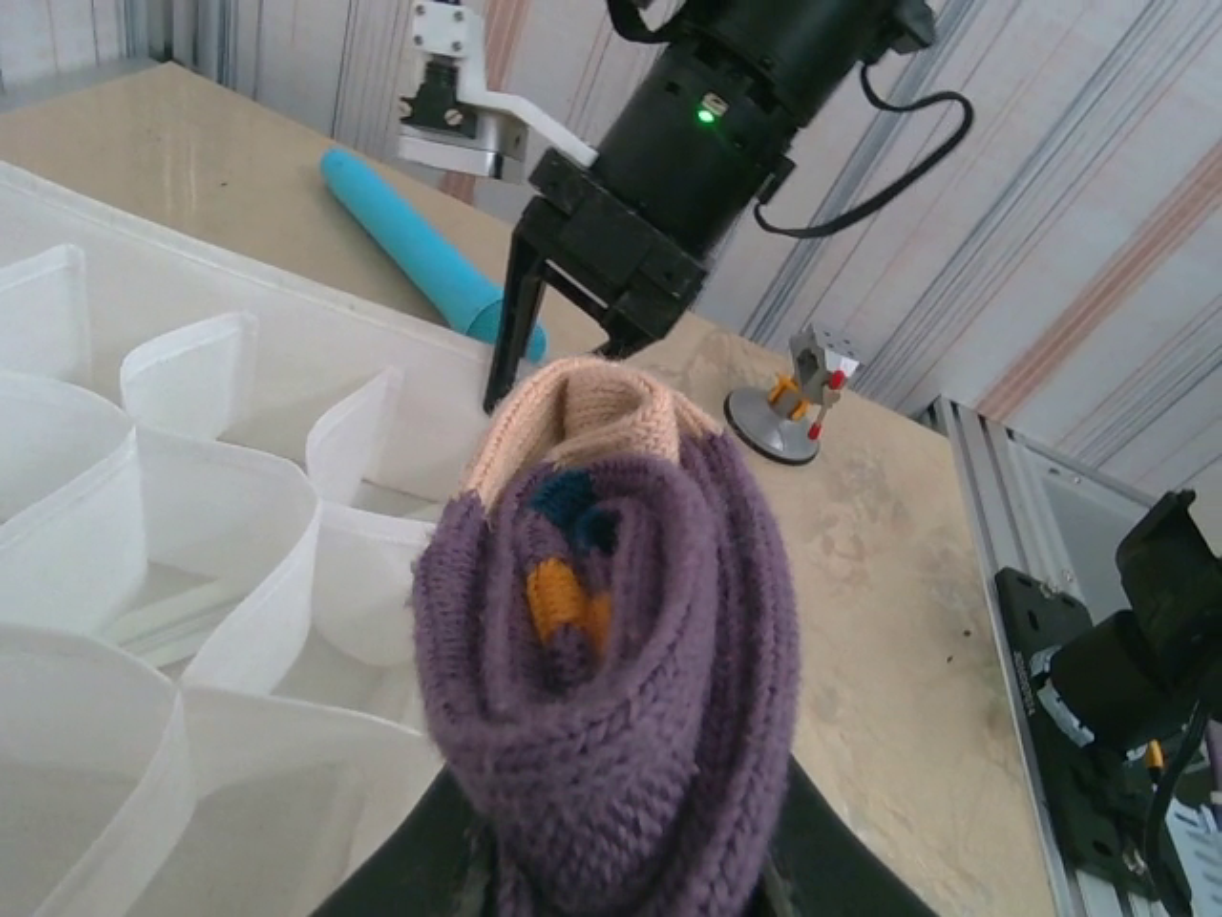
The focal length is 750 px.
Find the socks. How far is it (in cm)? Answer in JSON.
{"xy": [611, 707], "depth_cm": 6.2}
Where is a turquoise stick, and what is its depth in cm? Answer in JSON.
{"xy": [409, 239], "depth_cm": 47.6}
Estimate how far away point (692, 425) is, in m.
0.097
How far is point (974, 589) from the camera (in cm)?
49.5
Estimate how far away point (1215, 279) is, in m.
0.569
